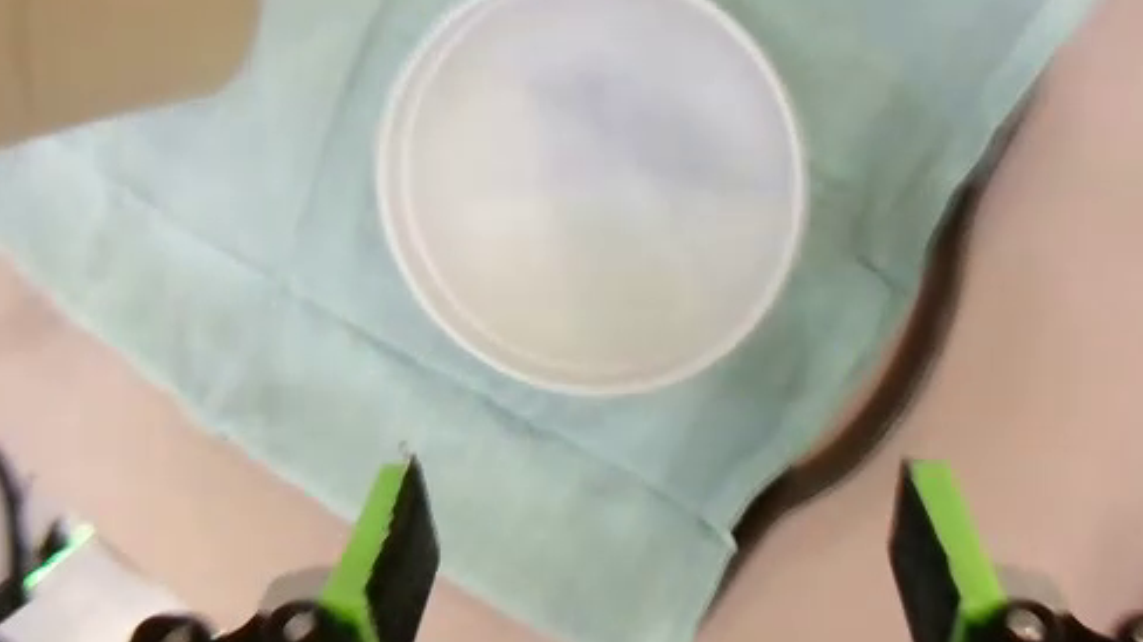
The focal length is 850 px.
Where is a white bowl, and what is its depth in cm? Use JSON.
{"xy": [591, 174], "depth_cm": 25.7}
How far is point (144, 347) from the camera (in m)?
0.309
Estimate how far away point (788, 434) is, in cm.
27.0
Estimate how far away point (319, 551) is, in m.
0.345
